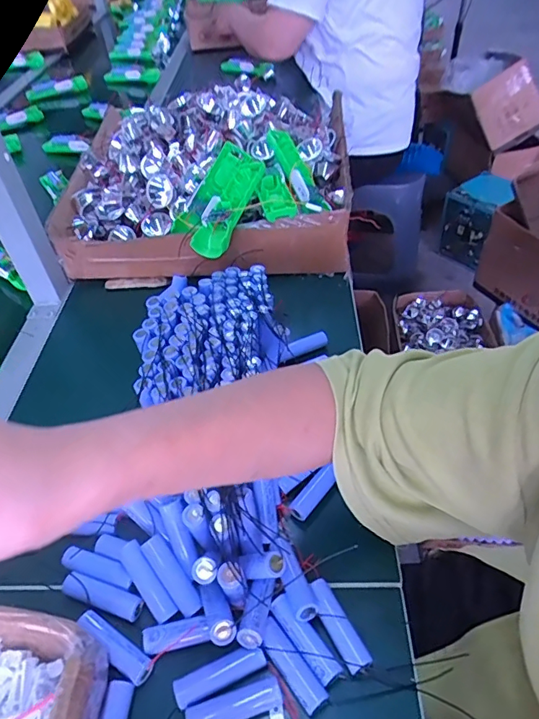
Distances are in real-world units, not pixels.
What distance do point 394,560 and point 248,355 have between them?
227 millimetres

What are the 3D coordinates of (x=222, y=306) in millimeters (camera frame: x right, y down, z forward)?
(-53, -60, 551)

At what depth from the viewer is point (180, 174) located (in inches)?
29.19

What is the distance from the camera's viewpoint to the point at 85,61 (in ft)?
5.958

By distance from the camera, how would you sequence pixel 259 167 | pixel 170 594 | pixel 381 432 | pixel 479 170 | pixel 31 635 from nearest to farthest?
pixel 381 432 < pixel 31 635 < pixel 170 594 < pixel 259 167 < pixel 479 170

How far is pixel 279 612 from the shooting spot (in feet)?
1.212

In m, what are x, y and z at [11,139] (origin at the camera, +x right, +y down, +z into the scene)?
(-0.566, -0.483, 1.075)

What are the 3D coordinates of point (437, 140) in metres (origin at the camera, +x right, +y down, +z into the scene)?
(0.616, -0.805, 1.801)

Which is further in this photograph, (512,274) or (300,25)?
(512,274)

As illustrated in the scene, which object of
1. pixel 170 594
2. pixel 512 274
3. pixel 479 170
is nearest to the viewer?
pixel 170 594

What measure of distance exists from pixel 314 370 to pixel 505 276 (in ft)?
3.604

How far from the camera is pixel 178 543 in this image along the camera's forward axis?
1.306 feet

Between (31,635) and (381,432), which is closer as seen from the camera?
(381,432)

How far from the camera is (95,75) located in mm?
1738

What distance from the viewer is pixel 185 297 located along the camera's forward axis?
1.863ft

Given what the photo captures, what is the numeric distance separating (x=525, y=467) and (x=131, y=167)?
0.681 metres

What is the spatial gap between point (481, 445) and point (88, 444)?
0.622 ft

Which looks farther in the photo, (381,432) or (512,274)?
(512,274)

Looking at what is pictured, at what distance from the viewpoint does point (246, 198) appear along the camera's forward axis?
0.648m

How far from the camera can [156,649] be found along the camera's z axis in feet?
1.184

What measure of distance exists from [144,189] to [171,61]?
1.010 meters

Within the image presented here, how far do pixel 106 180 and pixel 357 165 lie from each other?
2.430ft

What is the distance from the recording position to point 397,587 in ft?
1.287
